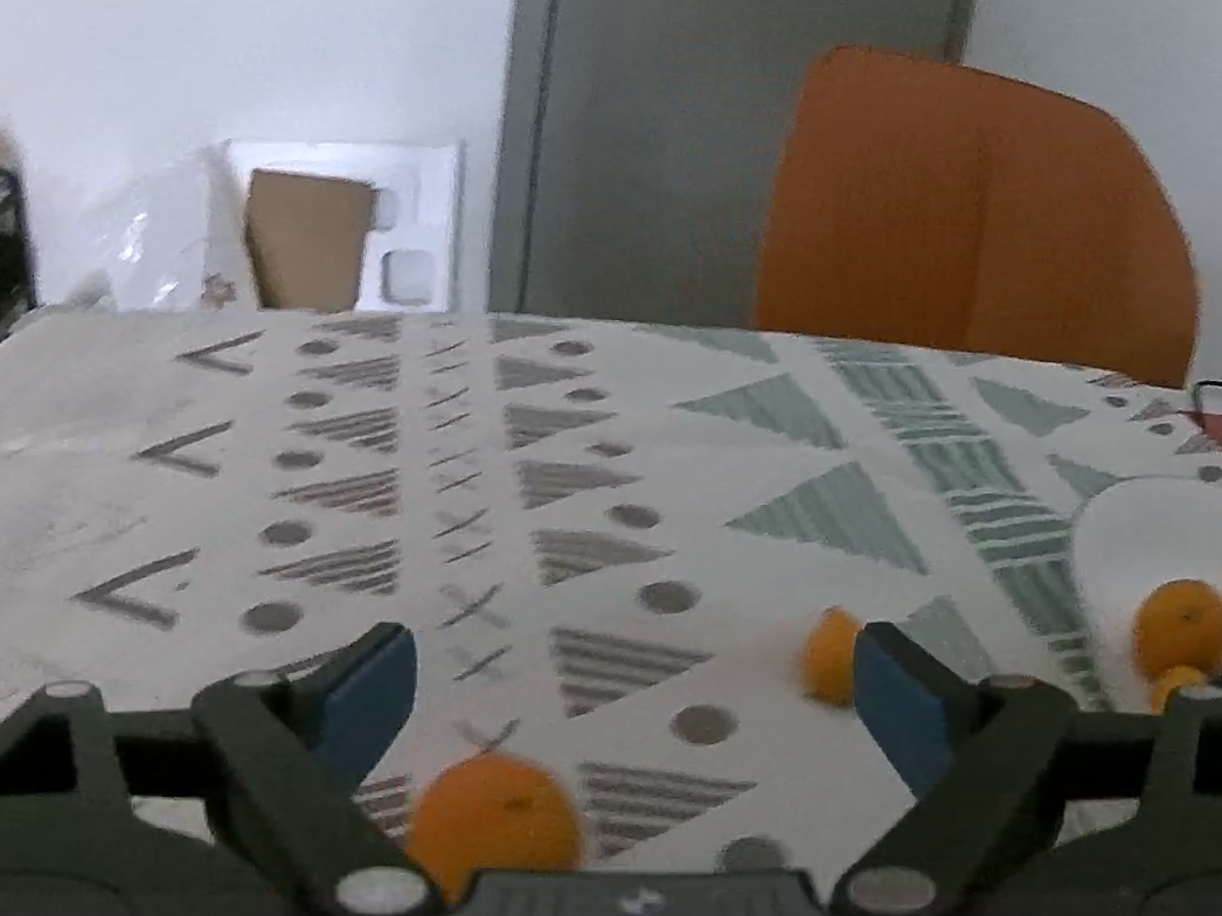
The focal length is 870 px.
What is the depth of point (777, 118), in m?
1.600
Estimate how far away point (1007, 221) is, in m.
0.754
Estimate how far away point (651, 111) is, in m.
1.560
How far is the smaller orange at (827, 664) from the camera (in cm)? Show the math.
Actual span ~ 3.1 cm
Opposite edges: (822, 704), (835, 608)
Span in pixels = sqrt((835 - 822)**2 + (704 - 608)**2) = 97 px
Distance from the camera = focal length * actual span / span in pixels = 870 * 3.1 / 97 = 27.8 cm
